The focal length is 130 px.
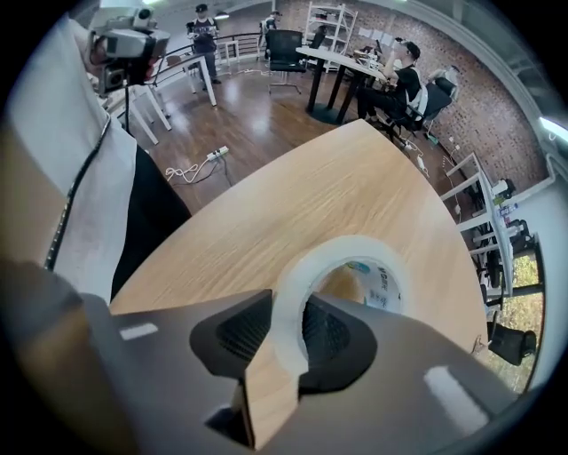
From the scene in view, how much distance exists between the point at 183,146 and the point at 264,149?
0.872 metres

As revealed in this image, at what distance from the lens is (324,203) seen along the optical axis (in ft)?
0.529

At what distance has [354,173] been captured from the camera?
18.0cm

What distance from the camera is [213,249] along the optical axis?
0.137m

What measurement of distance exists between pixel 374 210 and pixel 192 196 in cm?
113.9

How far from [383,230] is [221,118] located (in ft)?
6.024

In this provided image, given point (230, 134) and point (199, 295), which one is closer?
point (199, 295)

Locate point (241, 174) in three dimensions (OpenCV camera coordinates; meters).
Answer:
(-0.349, -0.398, 0.994)

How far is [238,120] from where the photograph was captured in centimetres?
121.1

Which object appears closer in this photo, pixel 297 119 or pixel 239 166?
pixel 239 166

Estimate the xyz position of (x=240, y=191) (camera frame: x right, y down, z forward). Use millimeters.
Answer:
(-55, -40, 154)

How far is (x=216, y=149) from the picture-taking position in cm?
105.6

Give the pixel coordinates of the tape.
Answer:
[355, 253]

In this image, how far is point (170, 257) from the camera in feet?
0.423

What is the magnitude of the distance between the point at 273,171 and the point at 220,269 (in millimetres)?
134

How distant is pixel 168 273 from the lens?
4.91 inches

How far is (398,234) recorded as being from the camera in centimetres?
16.0

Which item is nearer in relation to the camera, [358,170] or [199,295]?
[199,295]
